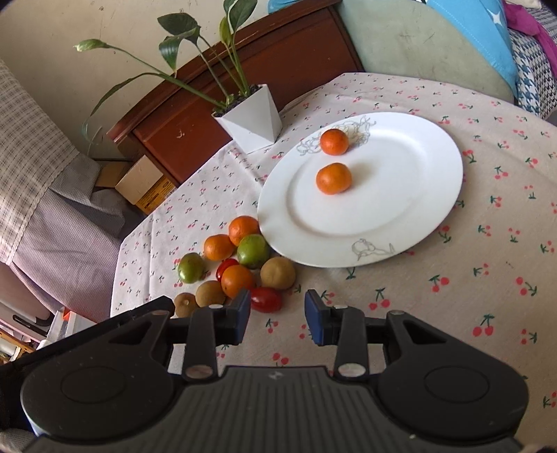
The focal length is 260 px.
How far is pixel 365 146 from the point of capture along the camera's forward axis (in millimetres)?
254

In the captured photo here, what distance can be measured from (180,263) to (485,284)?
0.885 feet

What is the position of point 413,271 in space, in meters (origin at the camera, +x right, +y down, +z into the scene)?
(0.095, 0.025, 0.158)

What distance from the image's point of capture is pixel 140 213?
0.607 meters

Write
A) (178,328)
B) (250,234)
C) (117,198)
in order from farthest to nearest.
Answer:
(117,198)
(250,234)
(178,328)

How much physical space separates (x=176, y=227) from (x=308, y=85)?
350mm

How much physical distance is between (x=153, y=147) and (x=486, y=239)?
47.4 centimetres

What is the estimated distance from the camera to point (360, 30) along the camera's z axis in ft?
1.170

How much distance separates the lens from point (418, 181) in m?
0.190

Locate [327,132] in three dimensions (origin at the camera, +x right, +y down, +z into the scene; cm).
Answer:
(5.7, -10.9, 25.9)

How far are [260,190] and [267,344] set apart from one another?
0.606ft

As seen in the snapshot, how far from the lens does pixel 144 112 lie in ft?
1.142

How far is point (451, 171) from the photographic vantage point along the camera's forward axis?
0.550 ft

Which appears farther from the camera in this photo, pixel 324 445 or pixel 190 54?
pixel 190 54

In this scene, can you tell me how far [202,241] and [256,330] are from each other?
0.151 metres

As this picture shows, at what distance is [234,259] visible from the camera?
0.241 meters

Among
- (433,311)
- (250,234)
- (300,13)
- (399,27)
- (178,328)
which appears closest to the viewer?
(178,328)

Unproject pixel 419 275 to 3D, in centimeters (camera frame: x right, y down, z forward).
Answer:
(9.7, 2.7, 15.4)

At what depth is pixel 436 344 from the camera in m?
0.064

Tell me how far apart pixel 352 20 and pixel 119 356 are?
558 mm

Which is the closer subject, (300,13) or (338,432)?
(338,432)

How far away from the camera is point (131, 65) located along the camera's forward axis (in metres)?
0.577
